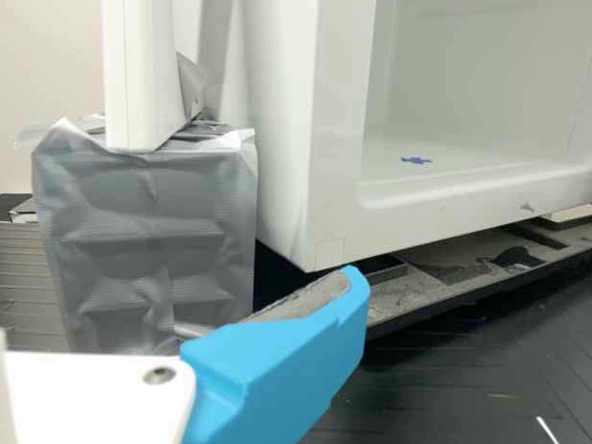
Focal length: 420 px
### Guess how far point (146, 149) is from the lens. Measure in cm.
roughly 17.8 cm

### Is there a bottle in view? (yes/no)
no

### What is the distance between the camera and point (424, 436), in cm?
roughly 18.9 cm

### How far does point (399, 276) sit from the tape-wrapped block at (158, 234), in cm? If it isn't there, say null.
roughly 15.3 cm

